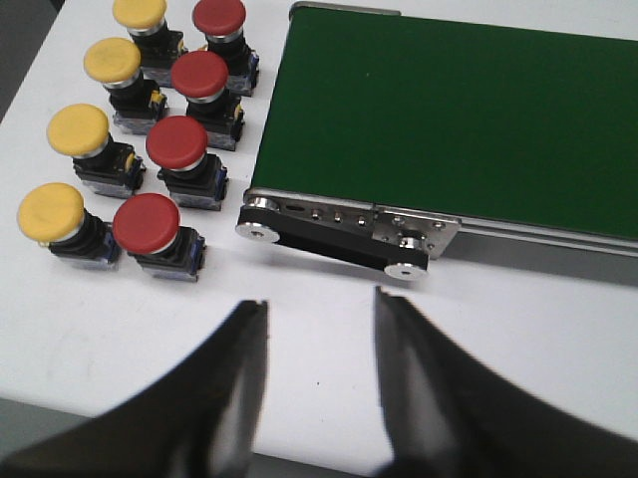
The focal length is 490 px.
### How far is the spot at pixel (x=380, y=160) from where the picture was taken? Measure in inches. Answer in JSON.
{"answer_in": 11.9}

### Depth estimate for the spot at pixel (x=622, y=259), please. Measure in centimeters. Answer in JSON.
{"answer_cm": 34.4}

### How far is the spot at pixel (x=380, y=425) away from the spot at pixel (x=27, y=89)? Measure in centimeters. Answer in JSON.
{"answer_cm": 38.8}

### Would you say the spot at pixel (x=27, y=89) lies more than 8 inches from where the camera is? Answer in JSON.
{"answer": true}

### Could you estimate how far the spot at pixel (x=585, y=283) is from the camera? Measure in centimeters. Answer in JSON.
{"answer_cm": 34.0}

